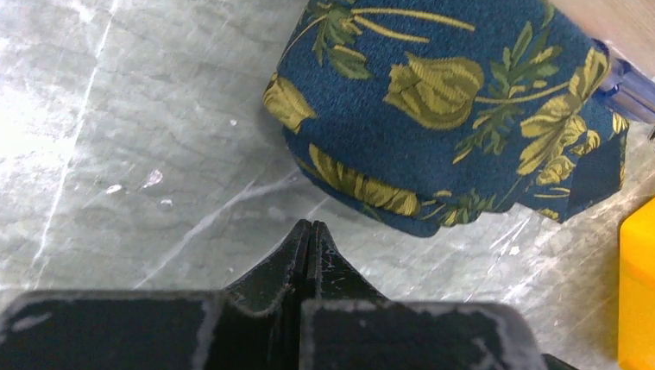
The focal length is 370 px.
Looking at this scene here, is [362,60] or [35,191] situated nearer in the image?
[362,60]

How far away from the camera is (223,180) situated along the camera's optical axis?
138 millimetres

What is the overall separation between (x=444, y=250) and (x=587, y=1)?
12.8 centimetres

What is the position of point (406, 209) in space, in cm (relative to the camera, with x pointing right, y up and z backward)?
(2.3, -0.7, -10.9)

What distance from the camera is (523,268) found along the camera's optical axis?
0.240 metres

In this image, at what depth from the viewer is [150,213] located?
5.24 inches

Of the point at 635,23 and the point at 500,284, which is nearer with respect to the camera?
the point at 635,23

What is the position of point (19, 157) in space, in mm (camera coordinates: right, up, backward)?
(-93, 8, -111)

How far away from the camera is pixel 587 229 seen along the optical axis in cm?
25.1

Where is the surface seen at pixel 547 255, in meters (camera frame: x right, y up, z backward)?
(0.146, -0.047, -0.245)

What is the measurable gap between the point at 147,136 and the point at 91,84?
0.022 meters

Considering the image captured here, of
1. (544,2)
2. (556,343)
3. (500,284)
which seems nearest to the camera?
(544,2)

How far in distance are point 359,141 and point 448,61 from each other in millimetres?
28

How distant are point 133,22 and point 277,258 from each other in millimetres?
80

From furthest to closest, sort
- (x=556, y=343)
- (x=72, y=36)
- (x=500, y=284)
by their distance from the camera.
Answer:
(x=556, y=343), (x=500, y=284), (x=72, y=36)

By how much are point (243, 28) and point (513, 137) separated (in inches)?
3.47

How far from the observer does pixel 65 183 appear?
118 mm

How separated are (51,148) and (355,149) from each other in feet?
0.306

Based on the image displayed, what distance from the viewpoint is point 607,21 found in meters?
0.148

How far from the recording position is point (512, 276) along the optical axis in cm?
23.9

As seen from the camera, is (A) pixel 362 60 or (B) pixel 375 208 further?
(B) pixel 375 208

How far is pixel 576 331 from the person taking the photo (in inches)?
12.20

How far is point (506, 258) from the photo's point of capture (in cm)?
22.8
